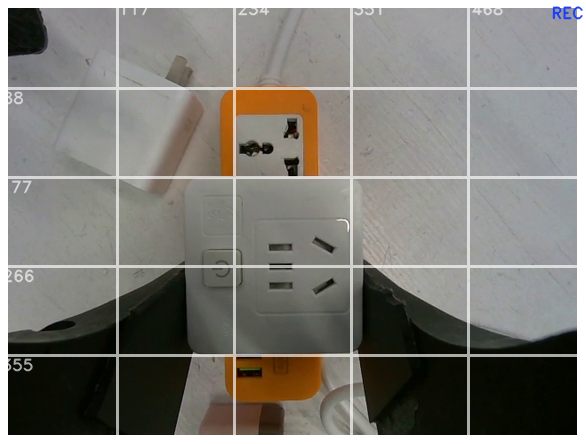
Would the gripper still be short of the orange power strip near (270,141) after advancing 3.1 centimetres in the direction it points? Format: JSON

{"answer": true}

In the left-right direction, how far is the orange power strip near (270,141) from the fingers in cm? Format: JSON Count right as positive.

{"right_cm": -0.5}

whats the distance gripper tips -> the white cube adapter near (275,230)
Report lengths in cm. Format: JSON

{"answer_cm": 3.9}

